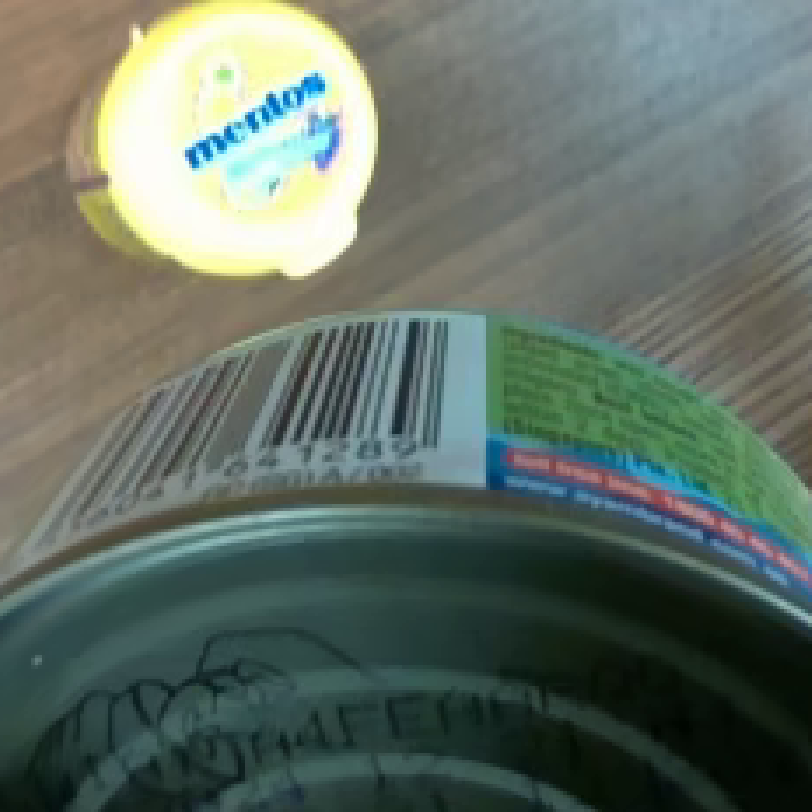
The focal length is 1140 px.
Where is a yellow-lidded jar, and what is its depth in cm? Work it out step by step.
Pixel: (225, 134)
Endpoints: (97, 97), (370, 173)
Size in pixels = sqrt((370 - 97)**2 + (173 - 97)**2) = 283 px
Physical size ~ 5.6 cm
Depth = focal length * physical size / size in pixels = 1140 * 5.6 / 283 = 22.6 cm
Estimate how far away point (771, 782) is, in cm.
7.2
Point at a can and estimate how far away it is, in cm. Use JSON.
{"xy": [421, 701], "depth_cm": 7.1}
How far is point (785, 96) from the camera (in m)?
0.39
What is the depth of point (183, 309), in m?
0.32
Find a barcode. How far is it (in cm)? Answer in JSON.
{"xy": [341, 383], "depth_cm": 7.6}
